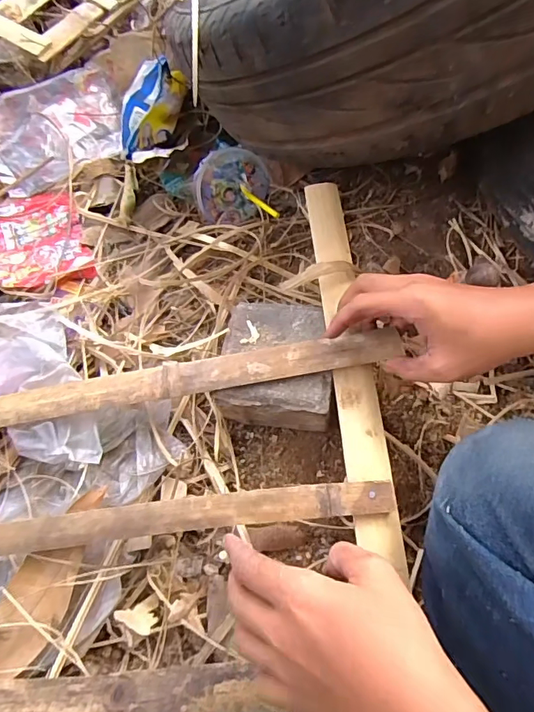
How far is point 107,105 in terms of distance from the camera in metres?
0.630

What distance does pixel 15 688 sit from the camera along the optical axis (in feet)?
1.230

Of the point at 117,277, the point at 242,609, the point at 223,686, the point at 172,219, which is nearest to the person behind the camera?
the point at 242,609

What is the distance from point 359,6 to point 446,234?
0.295 metres

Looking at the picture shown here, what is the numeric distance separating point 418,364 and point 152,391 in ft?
0.718

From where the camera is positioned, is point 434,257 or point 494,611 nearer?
point 494,611

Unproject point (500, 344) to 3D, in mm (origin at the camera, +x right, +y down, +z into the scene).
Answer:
(159, -9, 321)

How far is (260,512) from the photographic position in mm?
371

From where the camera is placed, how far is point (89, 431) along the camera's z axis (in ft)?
1.401

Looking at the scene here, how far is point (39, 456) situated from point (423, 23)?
1.489 feet

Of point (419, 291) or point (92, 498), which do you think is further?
point (92, 498)

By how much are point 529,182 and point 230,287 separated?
305mm

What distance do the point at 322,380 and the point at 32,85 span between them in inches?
22.48

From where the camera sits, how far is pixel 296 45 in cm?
33.1

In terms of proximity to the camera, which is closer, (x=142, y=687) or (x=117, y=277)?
(x=142, y=687)

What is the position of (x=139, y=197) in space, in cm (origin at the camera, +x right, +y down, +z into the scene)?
(-16.6, -20.8, 59.6)

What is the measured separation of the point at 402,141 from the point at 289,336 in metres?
0.191

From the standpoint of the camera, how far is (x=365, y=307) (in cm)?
35.0

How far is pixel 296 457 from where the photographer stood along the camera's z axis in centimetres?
44.2

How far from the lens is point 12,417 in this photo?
432 millimetres

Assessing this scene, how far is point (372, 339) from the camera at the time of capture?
391mm

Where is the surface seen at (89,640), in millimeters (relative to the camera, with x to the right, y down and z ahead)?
(-137, 216, 397)

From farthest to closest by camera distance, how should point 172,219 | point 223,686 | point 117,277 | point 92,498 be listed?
point 172,219
point 117,277
point 92,498
point 223,686
